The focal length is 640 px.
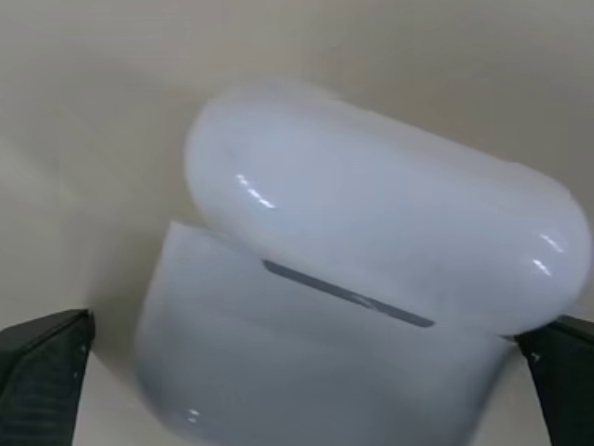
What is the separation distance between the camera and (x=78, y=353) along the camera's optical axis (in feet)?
0.28

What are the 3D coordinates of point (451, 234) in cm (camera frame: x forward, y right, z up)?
(7.2, 1.7, -0.1)

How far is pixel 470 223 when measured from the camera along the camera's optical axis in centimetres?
7.3

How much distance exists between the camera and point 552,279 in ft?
0.25

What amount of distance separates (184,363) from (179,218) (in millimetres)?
25

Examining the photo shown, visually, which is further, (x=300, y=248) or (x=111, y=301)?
(x=111, y=301)

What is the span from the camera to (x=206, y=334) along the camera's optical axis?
0.09 meters

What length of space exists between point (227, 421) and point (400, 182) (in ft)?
0.14

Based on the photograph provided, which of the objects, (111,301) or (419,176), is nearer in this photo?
(419,176)

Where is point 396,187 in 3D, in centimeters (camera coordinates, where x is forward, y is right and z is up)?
(7.2, 1.1, 0.4)

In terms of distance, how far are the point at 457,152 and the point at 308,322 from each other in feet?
0.10

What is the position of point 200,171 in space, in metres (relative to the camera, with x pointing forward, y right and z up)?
(0.074, -0.011, 0.006)

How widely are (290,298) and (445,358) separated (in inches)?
0.89

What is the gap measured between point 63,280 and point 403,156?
0.197 feet

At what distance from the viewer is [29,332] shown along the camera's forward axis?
7.8 centimetres

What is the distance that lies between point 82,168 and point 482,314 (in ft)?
0.21

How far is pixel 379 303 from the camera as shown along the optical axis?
0.08 m

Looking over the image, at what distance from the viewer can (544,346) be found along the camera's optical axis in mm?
85

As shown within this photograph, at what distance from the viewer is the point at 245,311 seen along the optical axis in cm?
8.7

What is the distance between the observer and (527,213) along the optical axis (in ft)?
0.24
